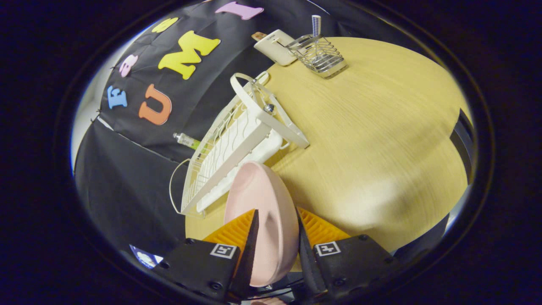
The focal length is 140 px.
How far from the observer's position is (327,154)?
0.539 ft

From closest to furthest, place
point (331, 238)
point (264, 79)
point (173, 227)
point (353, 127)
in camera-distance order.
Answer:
1. point (331, 238)
2. point (353, 127)
3. point (264, 79)
4. point (173, 227)

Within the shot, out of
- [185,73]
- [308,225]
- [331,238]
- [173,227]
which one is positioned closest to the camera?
[331,238]

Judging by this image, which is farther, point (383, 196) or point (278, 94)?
point (278, 94)

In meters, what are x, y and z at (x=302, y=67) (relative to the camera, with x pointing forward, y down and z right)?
(0.320, -0.306, 0.082)

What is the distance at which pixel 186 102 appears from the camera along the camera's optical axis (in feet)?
2.255

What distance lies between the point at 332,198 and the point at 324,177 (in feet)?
0.102

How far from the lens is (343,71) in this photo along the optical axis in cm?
19.6

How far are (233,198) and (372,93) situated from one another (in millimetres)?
309

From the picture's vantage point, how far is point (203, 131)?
891 mm

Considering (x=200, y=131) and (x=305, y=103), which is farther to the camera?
(x=200, y=131)

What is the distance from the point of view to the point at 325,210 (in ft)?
0.439

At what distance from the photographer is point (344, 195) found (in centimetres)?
12.7

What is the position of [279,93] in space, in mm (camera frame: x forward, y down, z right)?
(332, -191, 13)

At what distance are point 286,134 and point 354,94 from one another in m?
0.138

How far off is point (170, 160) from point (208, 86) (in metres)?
0.754

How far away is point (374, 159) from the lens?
118mm

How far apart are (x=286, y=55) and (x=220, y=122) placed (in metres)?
0.344

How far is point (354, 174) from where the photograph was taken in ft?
0.421

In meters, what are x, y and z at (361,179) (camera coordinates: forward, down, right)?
(0.121, 0.028, 0.091)

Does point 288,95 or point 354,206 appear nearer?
point 354,206

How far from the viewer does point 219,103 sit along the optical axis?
29.73 inches

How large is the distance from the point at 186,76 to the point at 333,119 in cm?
88.3
